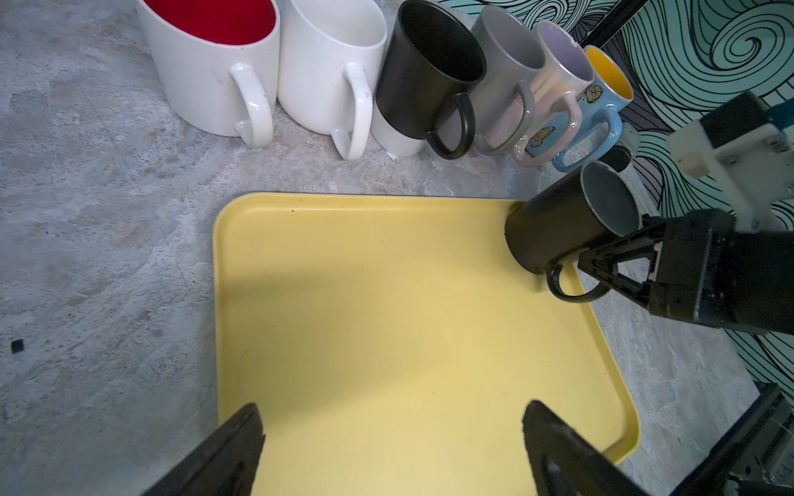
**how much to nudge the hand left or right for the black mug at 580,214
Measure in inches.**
right: 6.8

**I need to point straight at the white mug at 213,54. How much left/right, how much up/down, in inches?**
left: 4.2, up: 4.5

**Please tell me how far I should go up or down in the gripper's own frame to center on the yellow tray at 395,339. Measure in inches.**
down: 2.9

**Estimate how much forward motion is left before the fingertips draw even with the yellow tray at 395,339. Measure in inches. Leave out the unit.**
4.6

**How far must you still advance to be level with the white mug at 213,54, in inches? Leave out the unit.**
5.7

